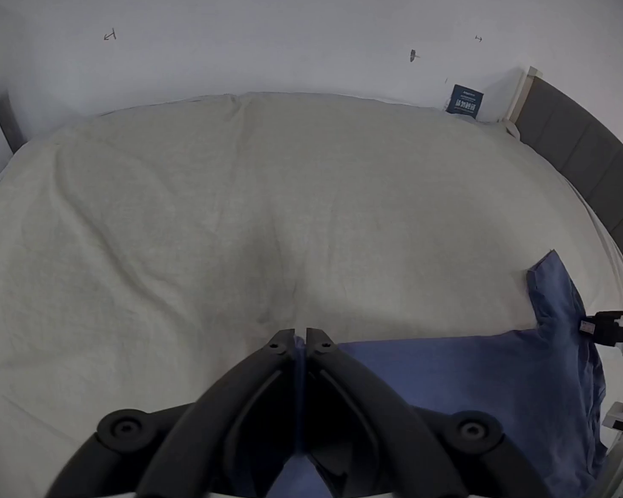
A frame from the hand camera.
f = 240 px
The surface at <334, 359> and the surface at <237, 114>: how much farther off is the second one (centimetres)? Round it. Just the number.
40

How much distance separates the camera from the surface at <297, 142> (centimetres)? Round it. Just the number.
43

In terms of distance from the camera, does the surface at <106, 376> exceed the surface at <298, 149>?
nope

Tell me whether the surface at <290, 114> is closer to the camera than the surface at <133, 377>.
nope

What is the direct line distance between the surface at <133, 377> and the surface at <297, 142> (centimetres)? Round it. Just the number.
45

